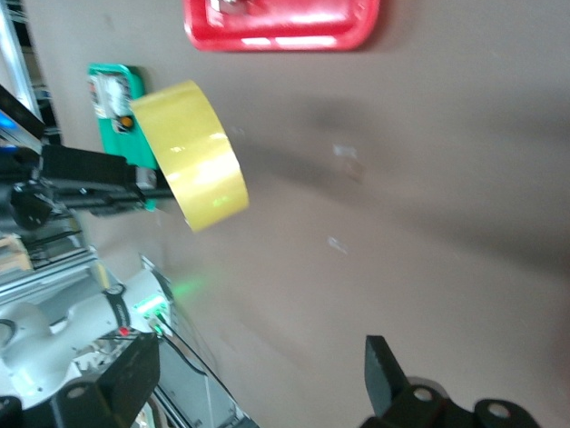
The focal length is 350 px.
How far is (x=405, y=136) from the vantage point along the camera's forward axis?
362mm

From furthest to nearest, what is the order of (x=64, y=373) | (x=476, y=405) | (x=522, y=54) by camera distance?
1. (x=64, y=373)
2. (x=522, y=54)
3. (x=476, y=405)

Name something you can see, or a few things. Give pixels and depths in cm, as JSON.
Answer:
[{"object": "green tray", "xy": [113, 140], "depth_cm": 94.6}, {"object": "tape", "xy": [191, 154], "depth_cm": 27.3}]

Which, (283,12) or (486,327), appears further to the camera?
(283,12)

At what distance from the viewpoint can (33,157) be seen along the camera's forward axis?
30.4 centimetres

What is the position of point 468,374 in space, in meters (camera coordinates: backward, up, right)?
(-0.394, -0.183, 0.210)

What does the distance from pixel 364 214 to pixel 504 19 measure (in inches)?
9.17

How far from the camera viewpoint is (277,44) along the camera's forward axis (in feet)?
1.370

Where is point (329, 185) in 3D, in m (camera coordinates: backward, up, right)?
(-0.459, 0.037, 0.057)

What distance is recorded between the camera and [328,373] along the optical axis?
588 mm

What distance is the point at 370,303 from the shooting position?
47.0 centimetres

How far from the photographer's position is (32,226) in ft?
0.969

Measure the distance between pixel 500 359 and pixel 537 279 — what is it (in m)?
0.105

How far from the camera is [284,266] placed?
22.93 inches

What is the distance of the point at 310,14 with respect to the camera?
0.392 m

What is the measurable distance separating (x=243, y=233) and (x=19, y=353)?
694 millimetres

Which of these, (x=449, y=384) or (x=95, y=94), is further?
(x=95, y=94)

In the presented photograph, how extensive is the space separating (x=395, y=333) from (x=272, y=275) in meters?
0.235
